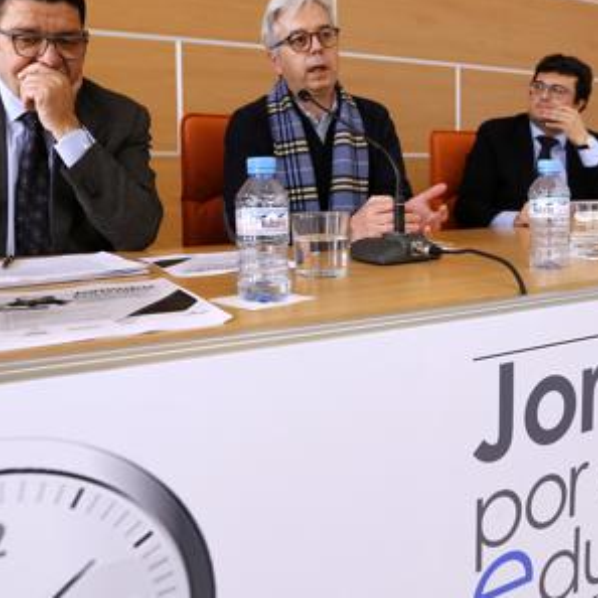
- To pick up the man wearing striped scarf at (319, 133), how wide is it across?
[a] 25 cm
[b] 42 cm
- b
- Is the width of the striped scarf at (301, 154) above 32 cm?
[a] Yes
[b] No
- b
